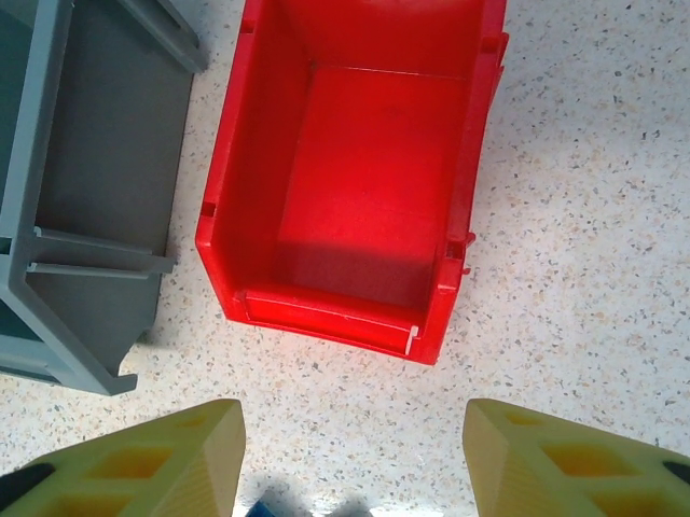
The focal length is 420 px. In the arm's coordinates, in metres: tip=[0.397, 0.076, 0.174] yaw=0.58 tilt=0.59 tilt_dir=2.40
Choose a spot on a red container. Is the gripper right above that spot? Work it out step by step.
Red container: at (334, 236)
Going straight down, the gripper lands at: (393, 355)
Offset right in the image ≈ -0.037 m
Offset up in the image ≈ 0.070 m
Image right, in the arm's axes = (cos(yaw), sin(yaw)) = (cos(0.58), sin(0.58)) = (0.836, 0.548)
Image up, in the arm's axes = (-sin(yaw), cos(yaw)) = (-0.548, 0.836)
Move = offset right × image right + offset up × image up = -0.037 × (0.836, 0.548) + 0.070 × (-0.548, 0.836) = (-0.069, 0.038) m
Goal = tip + move = (0.397, 0.076) + (-0.069, 0.038) = (0.328, 0.114) m
Distance to move = √((-0.069)² + 0.038²) = 0.079 m
Lined up (within 0.02 m)? 0.079 ≥ 0.02, so no
